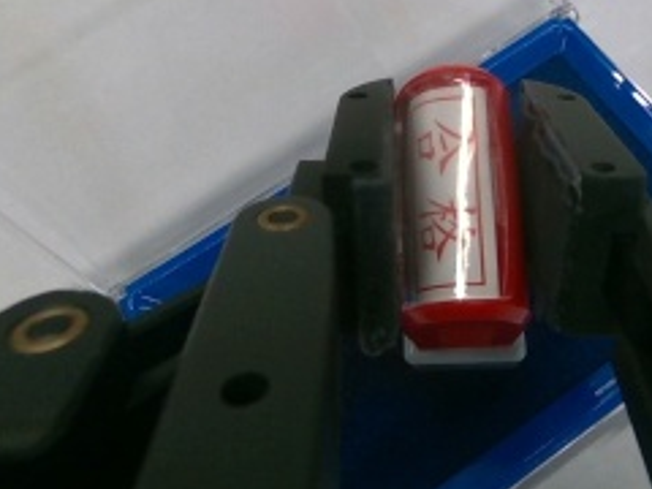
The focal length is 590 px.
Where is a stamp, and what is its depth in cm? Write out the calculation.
Location: (460, 210)
Opposite edges: (451, 65), (468, 361)
Size in pixels = sqrt((468 - 451)**2 + (361 - 65)**2) = 296 px
True size ~ 5.4 cm
Depth = focal length * true size / size in pixels = 590 * 5.4 / 296 = 10.8 cm
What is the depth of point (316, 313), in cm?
6.3
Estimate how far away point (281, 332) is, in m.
0.060
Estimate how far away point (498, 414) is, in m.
0.123
